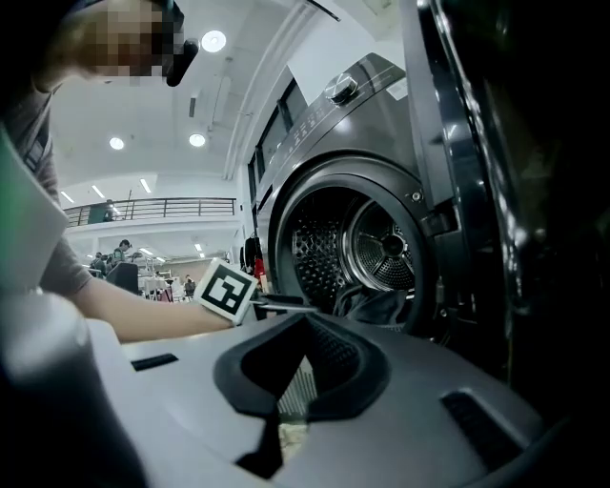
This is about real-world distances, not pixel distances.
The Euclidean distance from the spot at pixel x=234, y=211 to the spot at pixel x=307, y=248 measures 526 centimetres.
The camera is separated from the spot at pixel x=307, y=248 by 66 centimetres.
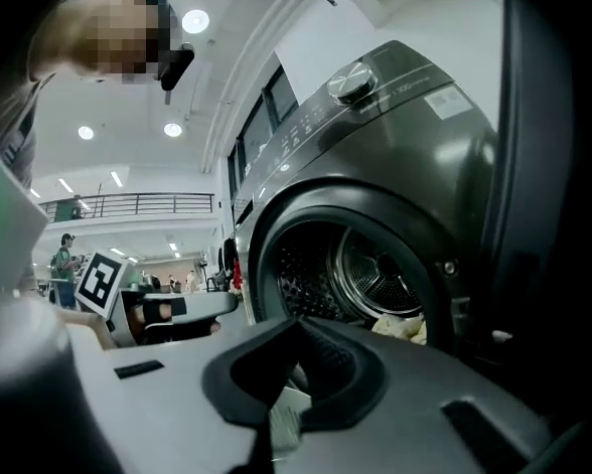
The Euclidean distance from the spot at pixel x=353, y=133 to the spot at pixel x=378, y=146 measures 4 centimetres.
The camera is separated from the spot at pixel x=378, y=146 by 13 centimetres.
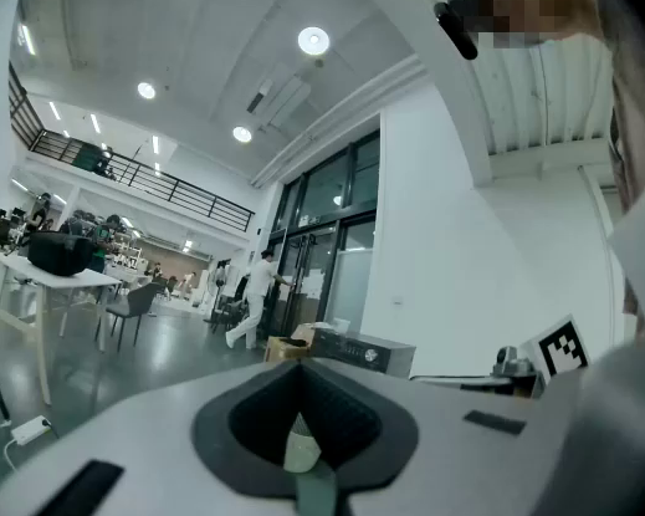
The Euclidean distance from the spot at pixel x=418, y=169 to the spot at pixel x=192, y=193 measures 544 centimetres.
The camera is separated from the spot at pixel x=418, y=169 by 210 centimetres.
